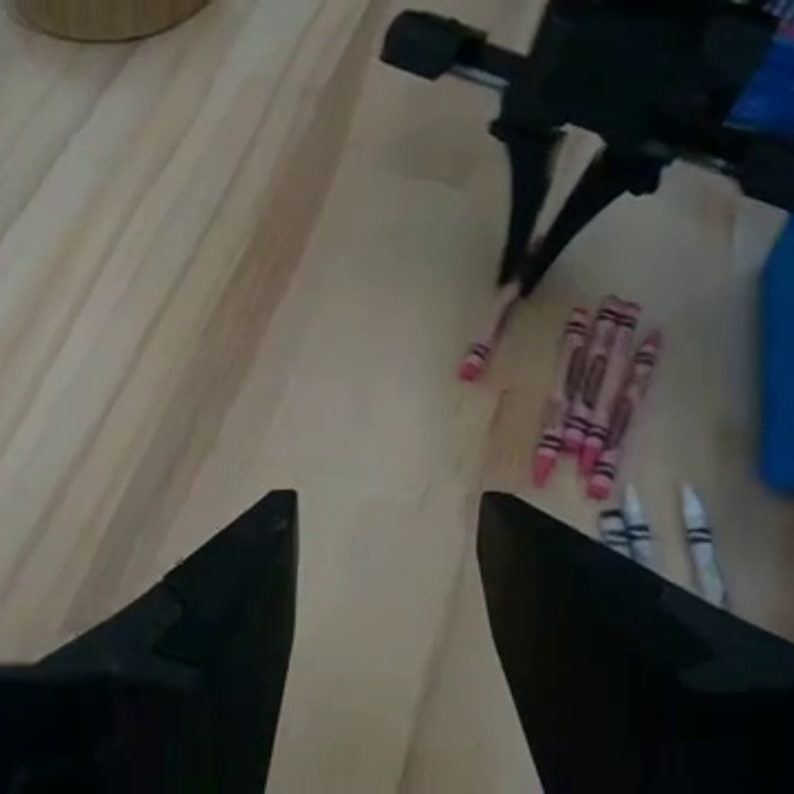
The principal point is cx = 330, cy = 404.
Q1. What would the camera-frame (x right, y up, z backward) coordinates of the grey-white crayon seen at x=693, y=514 be, in inches, if you shifted the origin to the gripper's fingertips?
A1. (5.6, -1.1, -7.3)

